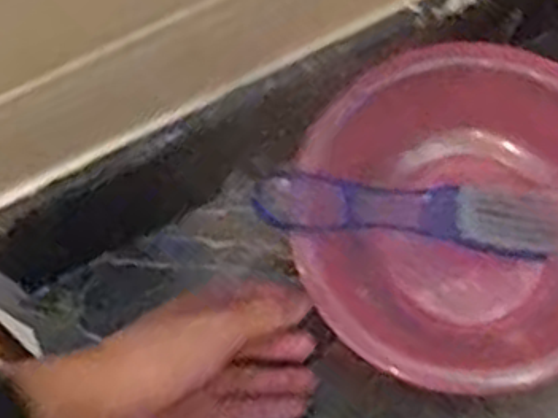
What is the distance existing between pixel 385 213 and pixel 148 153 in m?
0.136

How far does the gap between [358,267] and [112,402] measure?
0.636 feet

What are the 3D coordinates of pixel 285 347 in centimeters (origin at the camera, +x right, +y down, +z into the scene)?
(0.4, 7.6, 58.6)

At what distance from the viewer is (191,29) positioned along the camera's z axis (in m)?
0.517

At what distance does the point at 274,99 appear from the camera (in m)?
0.589

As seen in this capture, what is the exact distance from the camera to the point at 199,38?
52.8 cm

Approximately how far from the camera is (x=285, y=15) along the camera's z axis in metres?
0.536

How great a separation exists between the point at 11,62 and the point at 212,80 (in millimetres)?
117

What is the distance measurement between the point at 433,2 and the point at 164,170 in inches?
7.06

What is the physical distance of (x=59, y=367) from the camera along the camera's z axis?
462mm

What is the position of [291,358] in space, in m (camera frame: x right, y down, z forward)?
(0.008, 0.082, 0.585)

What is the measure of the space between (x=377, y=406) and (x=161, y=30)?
0.253 m

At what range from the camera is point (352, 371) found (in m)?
0.622

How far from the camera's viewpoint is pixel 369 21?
0.575 meters

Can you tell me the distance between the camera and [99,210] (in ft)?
1.959

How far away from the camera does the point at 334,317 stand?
0.567 m

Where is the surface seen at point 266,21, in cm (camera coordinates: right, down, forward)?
(-0.7, -9.8, 54.0)
